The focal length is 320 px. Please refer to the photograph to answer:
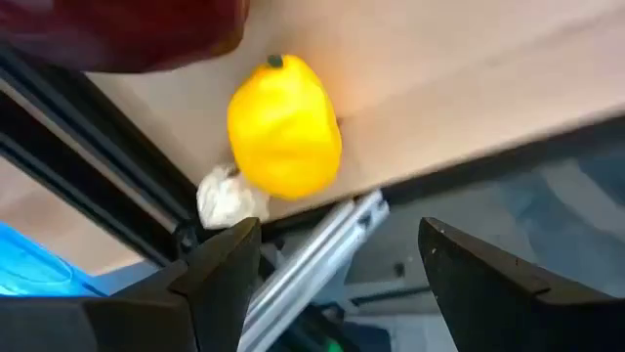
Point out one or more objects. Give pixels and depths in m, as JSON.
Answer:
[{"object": "yellow fruit", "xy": [284, 127], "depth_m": 0.133}, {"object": "white garlic bulb", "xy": [231, 198], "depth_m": 0.178}]

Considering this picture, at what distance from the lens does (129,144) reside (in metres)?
0.189

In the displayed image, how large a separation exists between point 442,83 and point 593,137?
88 mm

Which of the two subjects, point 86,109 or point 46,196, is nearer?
point 86,109

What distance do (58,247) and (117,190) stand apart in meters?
0.141

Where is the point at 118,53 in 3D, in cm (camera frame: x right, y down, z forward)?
(-6.7, -4.3, 10.6)

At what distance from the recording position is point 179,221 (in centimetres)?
22.2

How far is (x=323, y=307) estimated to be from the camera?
325 mm

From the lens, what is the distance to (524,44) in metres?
0.138

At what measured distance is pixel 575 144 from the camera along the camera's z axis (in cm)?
16.8

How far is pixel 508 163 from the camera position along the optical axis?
18.1 cm

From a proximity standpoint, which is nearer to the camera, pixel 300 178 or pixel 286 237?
pixel 300 178

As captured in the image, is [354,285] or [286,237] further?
[354,285]

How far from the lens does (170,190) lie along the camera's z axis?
8.24 inches

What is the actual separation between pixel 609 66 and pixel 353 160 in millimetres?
127

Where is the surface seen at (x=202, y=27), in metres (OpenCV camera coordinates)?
(-0.039, -0.052, 0.108)

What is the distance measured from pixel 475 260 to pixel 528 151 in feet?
0.436

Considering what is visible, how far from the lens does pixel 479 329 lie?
0.243ft
